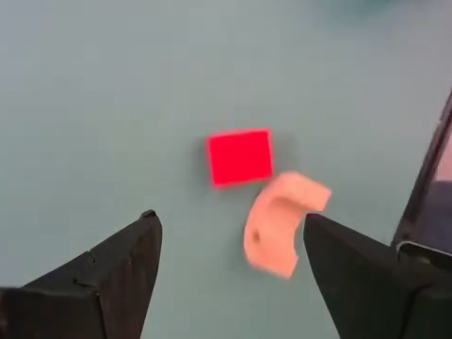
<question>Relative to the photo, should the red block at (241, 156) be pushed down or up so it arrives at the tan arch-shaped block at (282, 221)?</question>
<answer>down</answer>
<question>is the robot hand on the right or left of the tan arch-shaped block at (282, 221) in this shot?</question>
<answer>left</answer>
